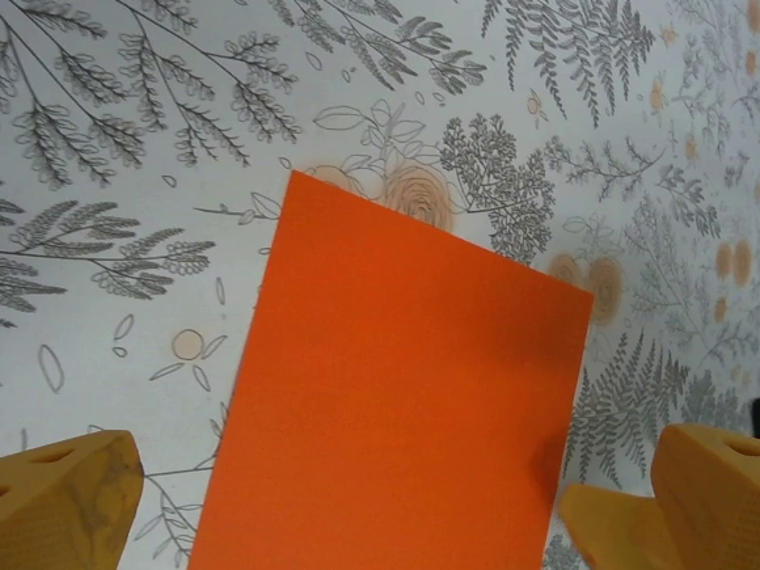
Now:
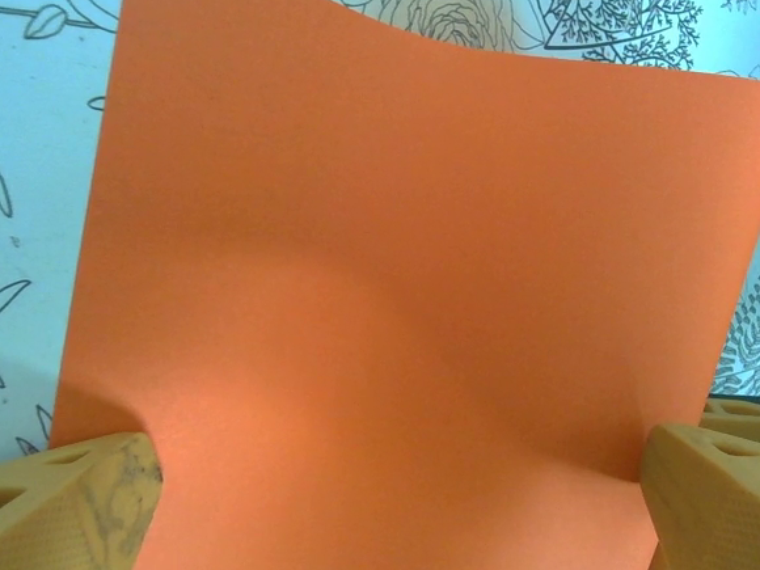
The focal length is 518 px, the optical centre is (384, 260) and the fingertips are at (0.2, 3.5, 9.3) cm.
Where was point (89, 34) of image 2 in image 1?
[262, 221]
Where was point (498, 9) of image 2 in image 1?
[441, 195]
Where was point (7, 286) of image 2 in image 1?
[217, 337]
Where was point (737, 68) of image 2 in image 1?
[581, 215]
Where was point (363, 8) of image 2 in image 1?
[377, 200]
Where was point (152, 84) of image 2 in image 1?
[286, 242]
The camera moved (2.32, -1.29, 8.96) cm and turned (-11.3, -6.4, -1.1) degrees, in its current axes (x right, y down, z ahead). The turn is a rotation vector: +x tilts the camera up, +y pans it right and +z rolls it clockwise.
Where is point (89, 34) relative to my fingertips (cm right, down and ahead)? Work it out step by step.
Match in image 1: (262, 221)
Lens distortion: small
Without the rotation = (262, 221) rotated by (11.3, 6.4, 1.1) degrees = (320, 115)
Disparity in x = 320 − 89 = 231 px
Pixels from centre = 320 − 384 = -64 px
Depth = (focal length × move right − pixels from centre × move ahead) / disparity = (518 × 2.32 − (-64) × 8.96) / 231 = (1201.76 − (-573.44)) / 231 = 1775.2 / 231 = 7.7 cm
Right of the camera = (x − centre x) × depth / focal length = (89 − 384) × 7.7 / 518 = -4.4 cm
Down from the camera = (y − centre y) × depth / focal length = (34 − 260) × 7.7 / 518 = -3.4 cm
Offset = (right, down, depth) − fingertips = (-4.4, -3.4, 7.7) − (0.2, 3.5, 9.3) = (-4.6, -6.9, -1.6) cm
Between the fingers? no
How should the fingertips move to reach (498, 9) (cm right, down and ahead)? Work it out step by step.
Match in image 1: (441, 195)
Lens distortion: small
Without the rotation = (441, 195) rotated by (11.3, 6.4, 1.1) degrees = (507, 86)
Disparity in y = 86 − 9 = 77 px
Pixels from centre = 86 − 260 = -174 px
Depth = (focal length × move down − pixels from centre × move ahead) / disparity = (518 × (-1.29) − (-174) × 8.96) / 77 = (-668.22 − (-1559.04)) / 77 = 890.82 / 77 = 11.6 cm
Right of the camera = (x − centre x) × depth / focal length = (498 − 384) × 11.6 / 518 = 2.6 cm
Down from the camera = (y − centre y) × depth / focal length = (9 − 260) × 11.6 / 518 = -5.6 cm
Offset = (right, down, depth) − fingertips = (2.6, -5.6, 11.6) − (0.2, 3.5, 9.3) = (2.4, -9.1, 2.3) cm
Between the fingers? no
